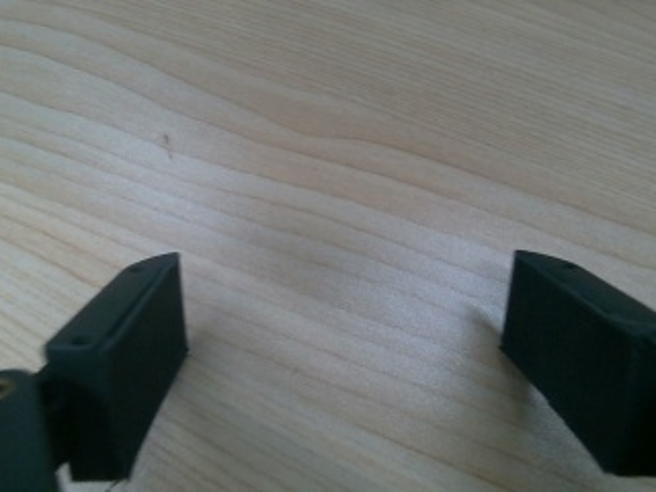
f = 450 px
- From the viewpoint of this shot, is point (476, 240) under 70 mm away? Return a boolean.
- False
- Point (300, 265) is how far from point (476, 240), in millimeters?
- 47 mm.
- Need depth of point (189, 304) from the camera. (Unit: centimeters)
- 11 cm.
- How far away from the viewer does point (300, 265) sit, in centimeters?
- 11 cm.
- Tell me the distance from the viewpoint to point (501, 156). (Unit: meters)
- 0.13 m.
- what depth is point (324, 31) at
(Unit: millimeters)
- 158 mm.
